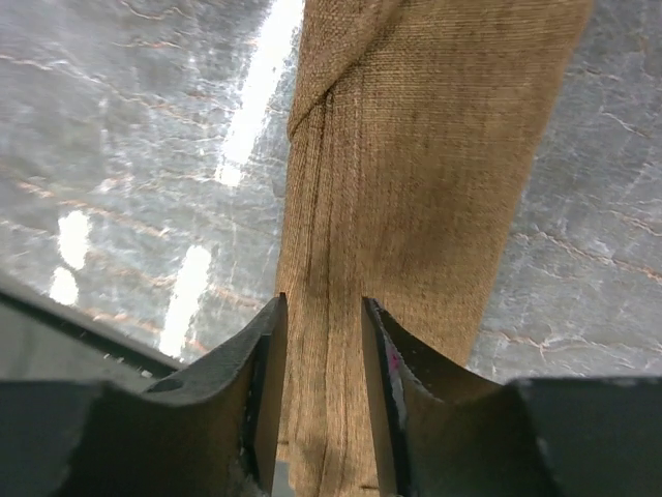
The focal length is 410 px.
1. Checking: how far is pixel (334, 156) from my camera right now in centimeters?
14.6
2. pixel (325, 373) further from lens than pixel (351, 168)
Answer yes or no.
yes
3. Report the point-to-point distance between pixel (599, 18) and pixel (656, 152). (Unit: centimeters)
4.9
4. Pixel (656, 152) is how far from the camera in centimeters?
13.5
